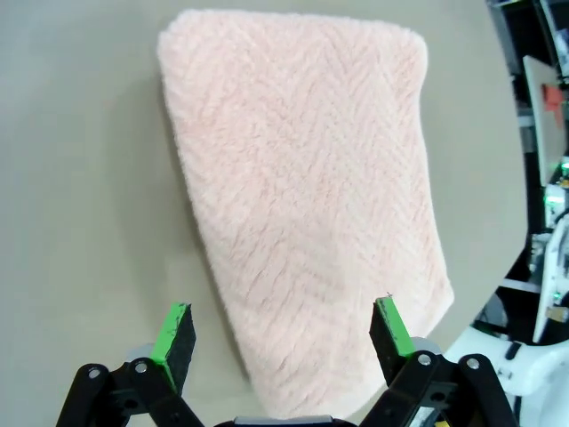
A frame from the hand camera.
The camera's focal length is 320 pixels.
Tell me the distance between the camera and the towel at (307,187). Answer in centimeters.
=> It's roughly 16.7 centimeters from the lens.
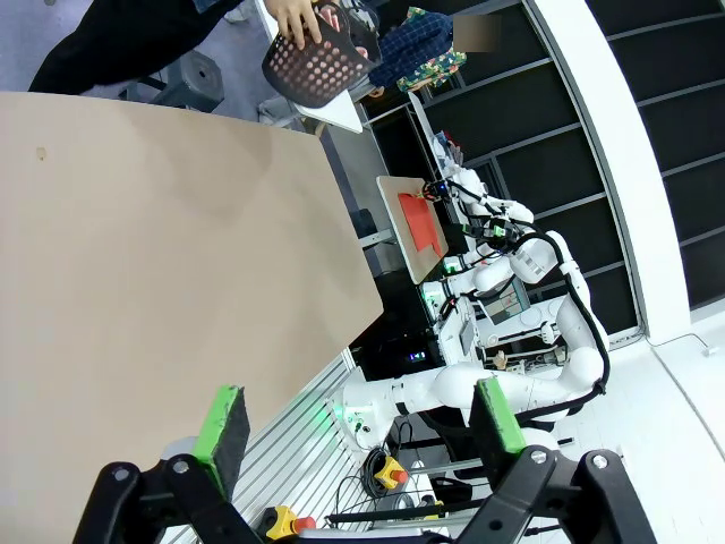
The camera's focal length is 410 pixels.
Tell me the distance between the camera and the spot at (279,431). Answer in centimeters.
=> It's roughly 89.4 centimeters from the lens.
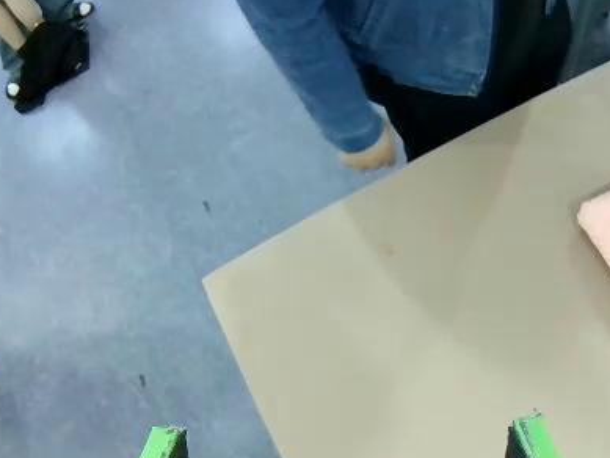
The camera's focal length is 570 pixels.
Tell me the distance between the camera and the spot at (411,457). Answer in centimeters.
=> It's roughly 66.1 centimeters from the lens.
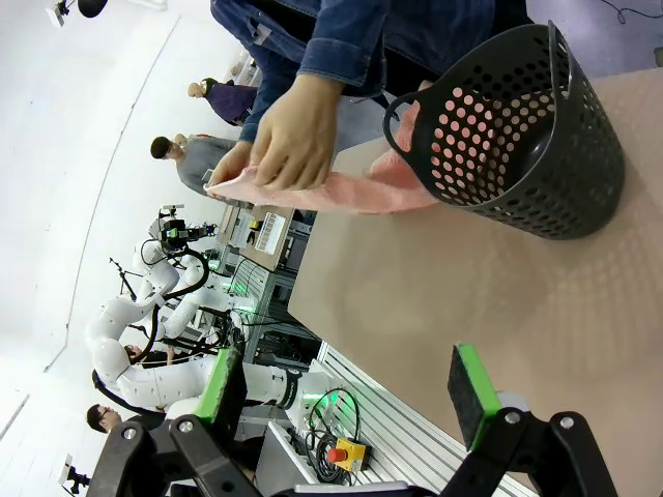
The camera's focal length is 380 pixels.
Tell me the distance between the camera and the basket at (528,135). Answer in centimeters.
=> It's roughly 50.6 centimeters from the lens.
